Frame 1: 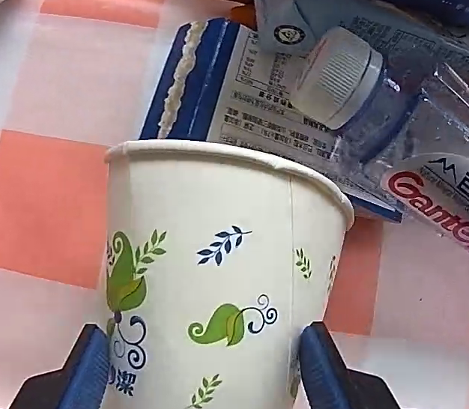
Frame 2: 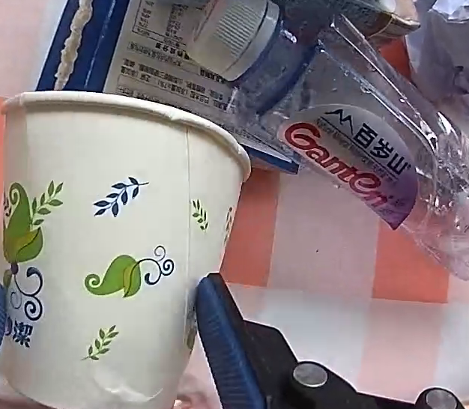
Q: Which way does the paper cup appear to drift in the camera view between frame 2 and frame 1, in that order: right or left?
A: right
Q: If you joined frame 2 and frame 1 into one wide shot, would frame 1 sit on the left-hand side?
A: yes
